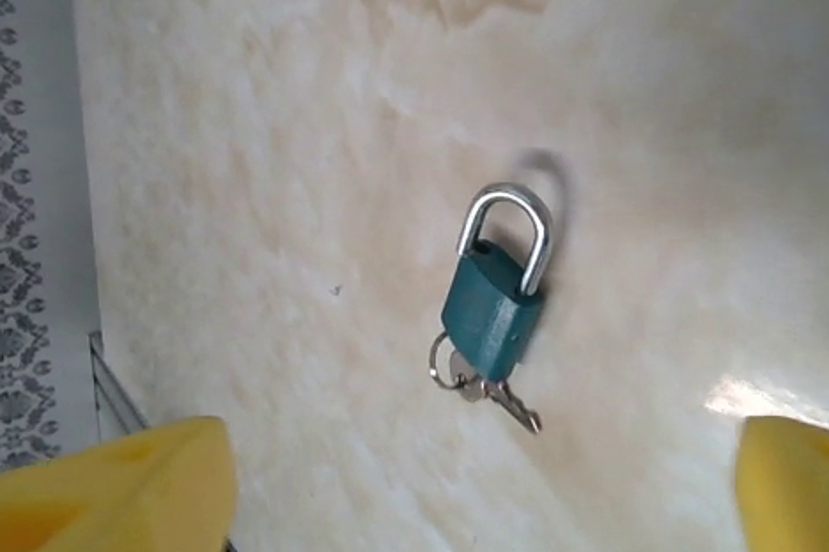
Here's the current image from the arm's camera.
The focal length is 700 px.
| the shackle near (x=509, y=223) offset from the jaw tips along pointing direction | 8 cm. |
